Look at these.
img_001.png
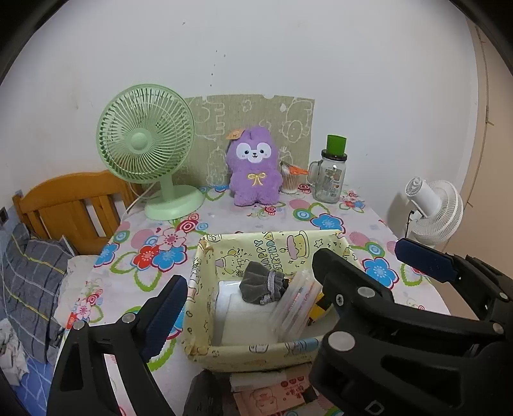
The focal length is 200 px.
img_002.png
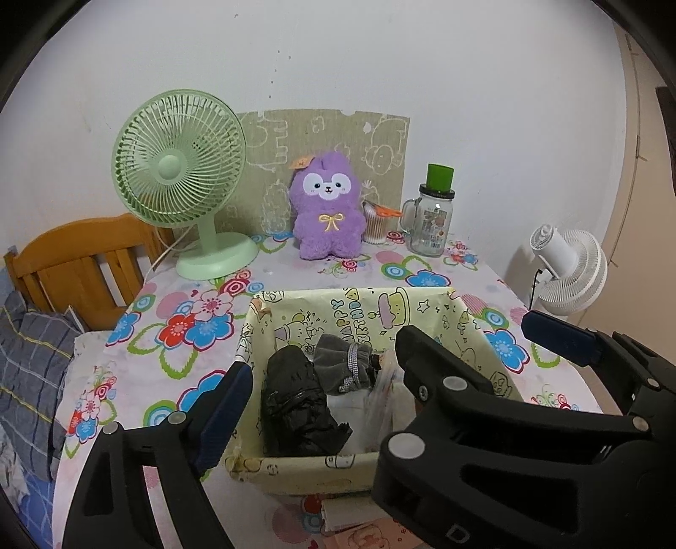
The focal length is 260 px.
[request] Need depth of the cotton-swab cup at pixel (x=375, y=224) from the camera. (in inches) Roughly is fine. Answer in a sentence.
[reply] I'd say 21 inches.
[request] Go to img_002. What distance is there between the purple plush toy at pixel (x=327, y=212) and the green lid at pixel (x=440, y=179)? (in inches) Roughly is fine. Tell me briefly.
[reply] roughly 9 inches
